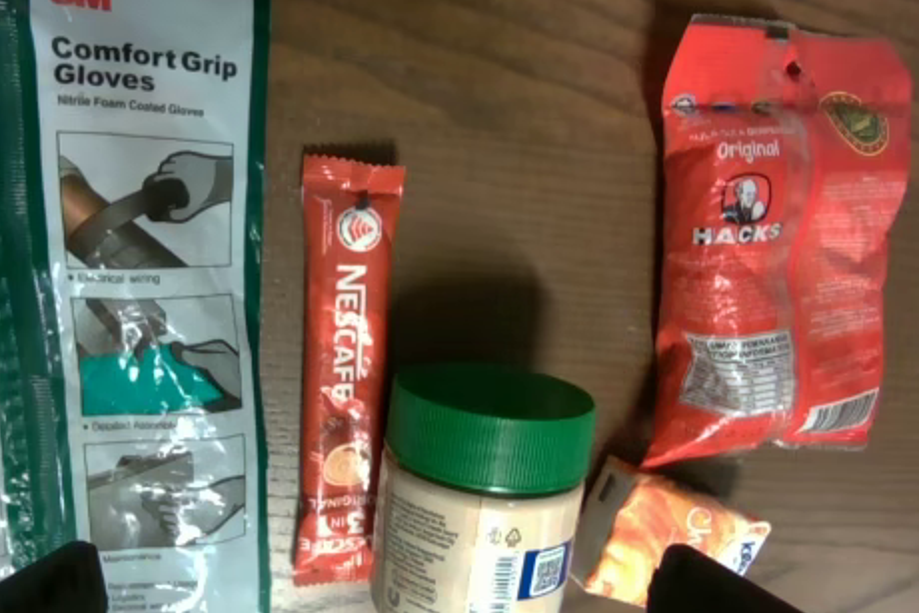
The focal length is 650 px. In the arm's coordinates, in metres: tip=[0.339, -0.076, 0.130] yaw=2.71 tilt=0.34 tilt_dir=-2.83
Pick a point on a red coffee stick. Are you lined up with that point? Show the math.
Red coffee stick: at (342, 370)
Going straight down, the gripper lands at: (269, 357)
Gap right in the image ≈ 0.025 m
Gap up in the image ≈ -0.003 m
Image right, in the arm's axes = (cos(yaw), sin(yaw)) = (cos(2.71), sin(2.71)) = (-0.908, 0.418)
Image up, in the arm's axes = (-sin(yaw), cos(yaw)) = (-0.418, -0.908)
Move = gap right × image right + gap up × image up = 0.025 × (-0.908, 0.418) + (-0.003) × (-0.418, -0.908) = (-0.021, 0.013) m
Target = tip + move = (0.339, -0.076) + (-0.021, 0.013) = (0.318, -0.063) m
Distance to move = √((-0.021)² + 0.013²) = 0.025 m
Lined up (within 0.02 m)? 0.025 ≥ 0.02, so no
